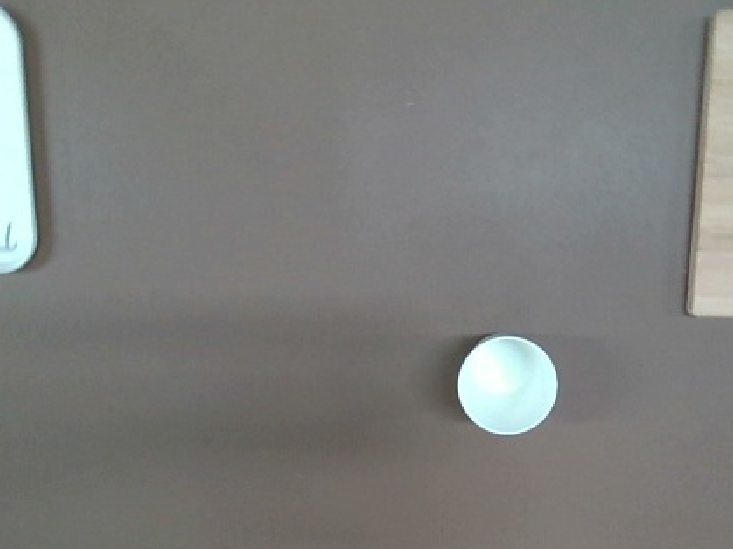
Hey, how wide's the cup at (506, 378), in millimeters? 81 mm
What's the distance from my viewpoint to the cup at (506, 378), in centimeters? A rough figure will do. 56 cm
